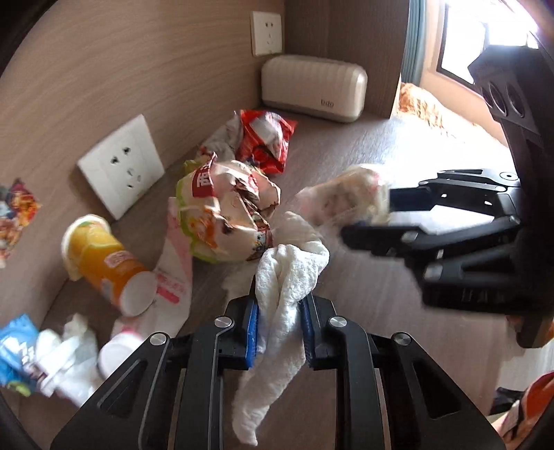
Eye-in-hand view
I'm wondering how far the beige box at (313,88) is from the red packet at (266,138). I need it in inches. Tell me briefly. Close to 7.0 in.
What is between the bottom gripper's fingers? A crumpled white tissue-like piece is between the gripper's fingers.
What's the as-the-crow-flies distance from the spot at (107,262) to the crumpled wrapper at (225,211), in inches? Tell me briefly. ~3.7 in
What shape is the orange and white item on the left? Roughly cylindrical
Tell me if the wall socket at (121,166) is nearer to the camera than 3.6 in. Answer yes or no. No
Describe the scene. Crumpled wrappers, a white tissue-like piece and an orange and white cylindrical item lie on a dark surface beside a wood-look panel with white outlets. A black gripper reaches in from the bottom, and another black mechanical device is on the right. A pale rounded box sits towards the back.
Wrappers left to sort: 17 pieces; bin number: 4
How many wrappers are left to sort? There are 17 pieces left to sort.
